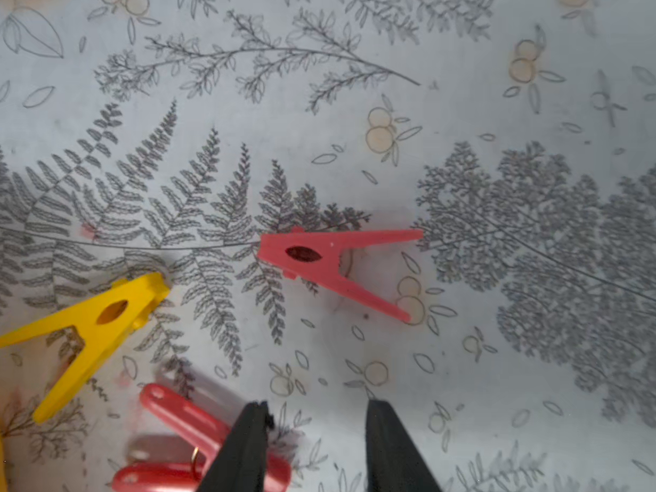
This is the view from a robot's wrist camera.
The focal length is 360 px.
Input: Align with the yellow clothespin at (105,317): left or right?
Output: Easy: left.
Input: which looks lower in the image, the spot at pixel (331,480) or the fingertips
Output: In the image, the spot at pixel (331,480) appears lower than the fingertips.
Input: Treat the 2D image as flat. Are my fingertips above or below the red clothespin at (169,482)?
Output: In the 2D image, the fingertips are above the red clothespin at (169,482).
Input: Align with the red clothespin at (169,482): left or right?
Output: Easy: left.
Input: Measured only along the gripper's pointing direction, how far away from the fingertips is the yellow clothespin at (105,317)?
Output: It's 2.9 centimetres.
